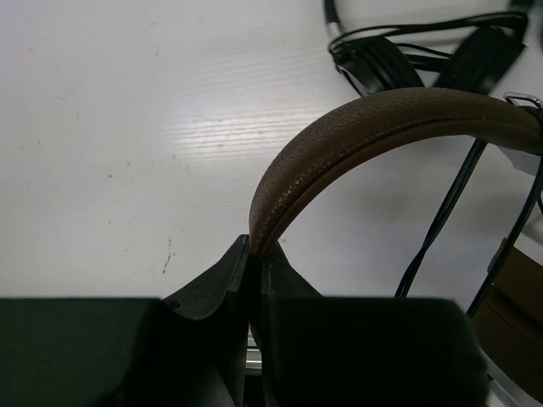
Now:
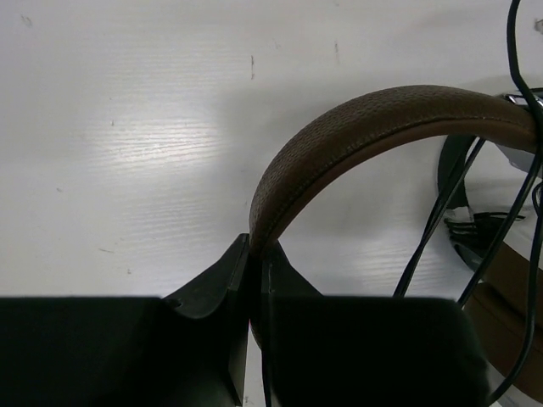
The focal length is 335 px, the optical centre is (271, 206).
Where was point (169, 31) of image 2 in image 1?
out of view
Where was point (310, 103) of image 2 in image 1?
out of view
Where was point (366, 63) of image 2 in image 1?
out of view
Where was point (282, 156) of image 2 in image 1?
on the gripper
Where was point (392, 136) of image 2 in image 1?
on the gripper
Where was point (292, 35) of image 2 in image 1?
out of view
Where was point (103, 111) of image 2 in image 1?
out of view
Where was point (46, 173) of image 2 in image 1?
[22, 35]
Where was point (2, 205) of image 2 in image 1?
out of view
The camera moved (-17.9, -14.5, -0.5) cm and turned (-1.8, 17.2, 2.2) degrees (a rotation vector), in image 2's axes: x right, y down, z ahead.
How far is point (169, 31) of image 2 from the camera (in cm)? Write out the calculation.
In image 1: out of view, so can't triangulate
Depth by eye ≈ 23.1 cm
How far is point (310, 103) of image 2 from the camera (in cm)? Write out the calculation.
In image 1: out of view, so can't triangulate
Depth by eye ≈ 25.3 cm
